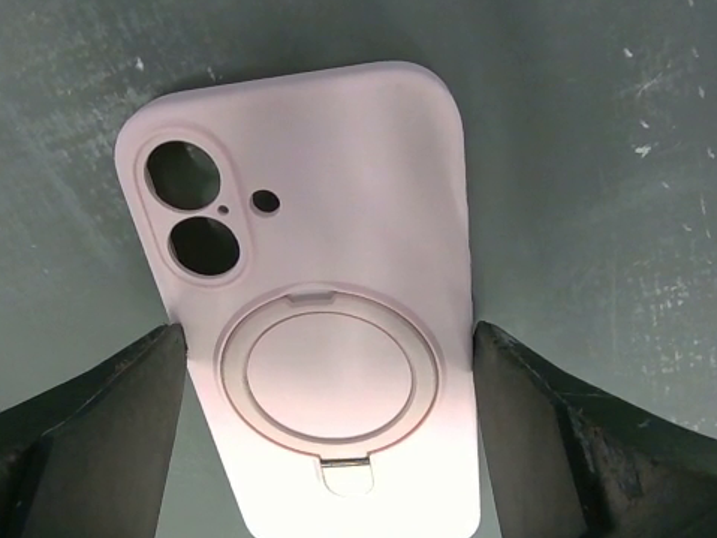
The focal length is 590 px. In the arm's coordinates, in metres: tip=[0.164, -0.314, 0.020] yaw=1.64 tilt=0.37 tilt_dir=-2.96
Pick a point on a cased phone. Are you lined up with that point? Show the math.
Cased phone: at (297, 203)
Going straight down, the gripper lands at: (327, 340)
Error right in the image: about -0.006 m
Error up in the image: about 0.039 m
Image right, in the arm's axes = (cos(yaw), sin(yaw)) = (cos(1.64), sin(1.64)) = (-0.069, 0.998)
Image up, in the arm's axes = (-sin(yaw), cos(yaw)) = (-0.998, -0.069)
Move = error right * image right + error up * image up = -0.006 * (-0.069, 0.998) + 0.039 * (-0.998, -0.069) = (-0.039, -0.009) m
Goal = tip + move = (0.164, -0.314) + (-0.039, -0.009) = (0.125, -0.323) m
Length of the move = sqrt((-0.039)^2 + (-0.009)^2) = 0.040 m
Lined up (within 0.02 m)? 0.040 >= 0.02, so no
